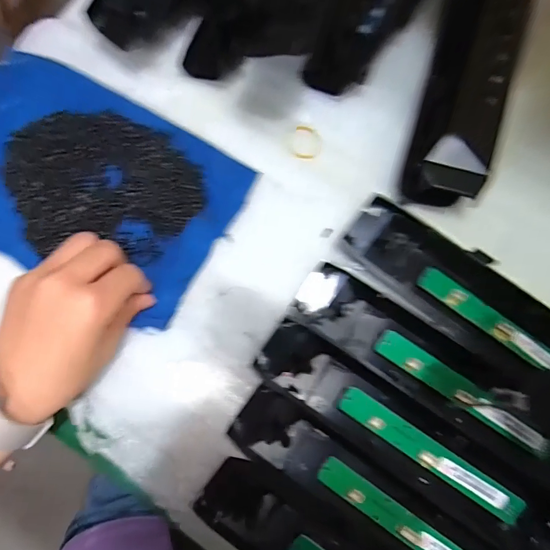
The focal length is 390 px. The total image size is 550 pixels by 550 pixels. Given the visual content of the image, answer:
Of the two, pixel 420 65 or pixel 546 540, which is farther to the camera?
pixel 420 65

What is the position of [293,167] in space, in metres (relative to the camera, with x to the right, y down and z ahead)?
(0.011, -0.088, 0.349)

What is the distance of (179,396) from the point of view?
0.271 metres

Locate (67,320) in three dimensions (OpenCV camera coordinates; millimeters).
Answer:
(-119, 26, 206)

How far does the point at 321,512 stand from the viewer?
10.21 inches

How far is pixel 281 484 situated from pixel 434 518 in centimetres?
11.0

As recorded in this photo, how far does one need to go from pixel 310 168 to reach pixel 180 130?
114 mm

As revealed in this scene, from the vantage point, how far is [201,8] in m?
0.357

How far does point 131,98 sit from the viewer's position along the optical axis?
341 millimetres

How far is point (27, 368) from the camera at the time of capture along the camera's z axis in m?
0.201

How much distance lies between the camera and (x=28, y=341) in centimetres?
20.3

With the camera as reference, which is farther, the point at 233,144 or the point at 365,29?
the point at 365,29

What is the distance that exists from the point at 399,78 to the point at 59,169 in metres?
0.300

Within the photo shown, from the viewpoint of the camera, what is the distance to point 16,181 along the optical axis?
292mm

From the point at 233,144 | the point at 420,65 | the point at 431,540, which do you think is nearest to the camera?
the point at 431,540

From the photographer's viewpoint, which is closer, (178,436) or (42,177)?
(178,436)

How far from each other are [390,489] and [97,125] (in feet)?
1.189

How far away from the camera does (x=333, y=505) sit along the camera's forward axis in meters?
0.262

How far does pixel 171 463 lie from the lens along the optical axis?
258mm

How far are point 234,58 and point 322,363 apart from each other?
0.271m

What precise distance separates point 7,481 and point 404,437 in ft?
3.422

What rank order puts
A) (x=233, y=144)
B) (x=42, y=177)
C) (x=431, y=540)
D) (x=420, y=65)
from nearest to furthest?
1. (x=431, y=540)
2. (x=42, y=177)
3. (x=233, y=144)
4. (x=420, y=65)

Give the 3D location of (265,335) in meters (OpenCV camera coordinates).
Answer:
(-0.009, 0.047, 0.294)
